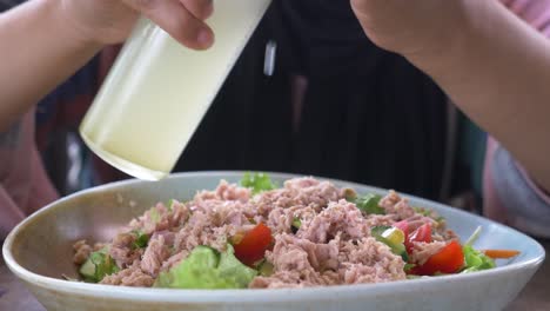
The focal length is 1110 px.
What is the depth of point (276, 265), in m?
0.515
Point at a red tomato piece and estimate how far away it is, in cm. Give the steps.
Pixel: (444, 260)
Endpoints: (418, 273), (462, 251)
Span in pixels = √((462 - 418)² + (273 - 251)²) = 49 px
Actual span ≈ 2.5 cm
Distance from the camera = focal length × actual span / span in pixels = 1110 × 2.5 / 49 = 56.6 cm
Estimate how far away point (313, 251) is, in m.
0.525
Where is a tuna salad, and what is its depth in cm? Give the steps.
Pixel: (277, 240)
Endpoints: (76, 247), (485, 255)
Span in pixels = √((485 - 76)² + (255 - 247)²) = 409 px
Actual span ≈ 20.6 cm
Distance from the camera = focal length × actual span / span in pixels = 1110 × 20.6 / 409 = 55.9 cm
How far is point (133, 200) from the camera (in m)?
0.689
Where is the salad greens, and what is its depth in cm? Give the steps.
Pixel: (207, 271)
Endpoints: (159, 275), (255, 270)
Span in pixels = √((255 - 159)² + (275 - 270)²) = 96 px
Actual span ≈ 4.4 cm
Distance from the camera = focal length × actual span / span in pixels = 1110 × 4.4 / 96 = 50.9 cm
